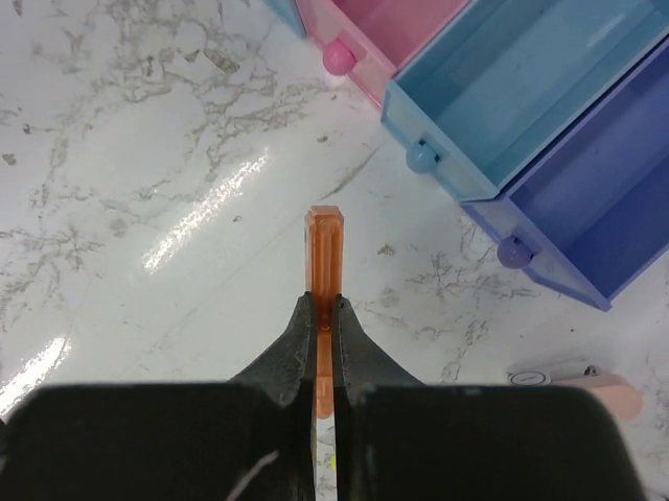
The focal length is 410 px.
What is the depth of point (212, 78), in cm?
27.2
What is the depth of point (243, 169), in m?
0.275
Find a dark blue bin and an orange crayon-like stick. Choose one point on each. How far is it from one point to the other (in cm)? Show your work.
Dark blue bin: pixel (581, 221), depth ≈ 25.7 cm
Orange crayon-like stick: pixel (324, 221), depth ≈ 13.6 cm
Difference across the image ≈ 16.1 cm
Depth difference = 25.7 − 13.6 = 12.1 cm
Distance = √(difference across the image² + depth difference²) = √(16.1² + 12.1²) = 20.1 cm
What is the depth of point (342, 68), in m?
0.228
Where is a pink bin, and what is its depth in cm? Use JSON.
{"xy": [393, 23], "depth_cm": 25.8}
